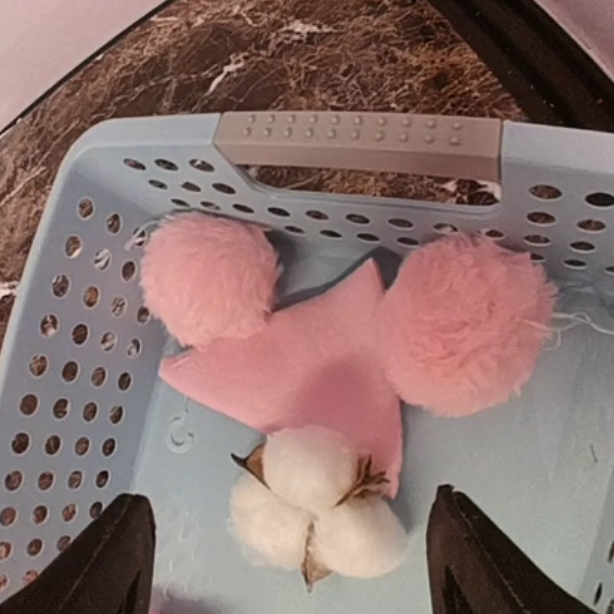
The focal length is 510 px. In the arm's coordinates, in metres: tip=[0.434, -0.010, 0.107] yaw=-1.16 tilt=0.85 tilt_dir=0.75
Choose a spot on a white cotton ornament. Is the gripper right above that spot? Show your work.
White cotton ornament: pixel (309, 463)
Going straight down, the gripper lands at: (370, 484)
Error right in the picture ≈ -0.018 m
Error up in the picture ≈ 0.009 m
Picture right, in the arm's axes = (cos(yaw), sin(yaw)) = (cos(-1.16), sin(-1.16)) = (0.399, -0.917)
Picture up, in the arm's axes = (-sin(yaw), cos(yaw)) = (0.917, 0.399)
Move = error right · picture right + error up · picture up = -0.018 · (0.399, -0.917) + 0.009 · (0.917, 0.399) = (0.001, 0.020) m
Goal = tip + move = (0.434, -0.010) + (0.001, 0.020) = (0.435, 0.010) m
Length of the move = √(0.001² + 0.020²) = 0.02002 m
Lined up (within 0.02 m)? 0.02002 ≥ 0.02, so no
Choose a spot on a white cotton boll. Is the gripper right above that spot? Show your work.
White cotton boll: pixel (269, 528)
Going straight down, the gripper lands at: (370, 484)
Error right in the picture ≈ -0.037 m
Error up in the picture ≈ -0.017 m
Picture right, in the arm's axes = (cos(yaw), sin(yaw)) = (cos(-1.16), sin(-1.16)) = (0.399, -0.917)
Picture up, in the arm's axes = (-sin(yaw), cos(yaw)) = (0.917, 0.399)
Move = error right · picture right + error up · picture up = -0.037 · (0.399, -0.917) + (-0.017) · (0.917, 0.399) = (-0.030, 0.027) m
Goal = tip + move = (0.434, -0.010) + (-0.030, 0.027) = (0.404, 0.017) m
Length of the move = √((-0.030)² + 0.027²) = 0.040 m
Lined up (within 0.02 m)? 0.040 ≥ 0.02, so no
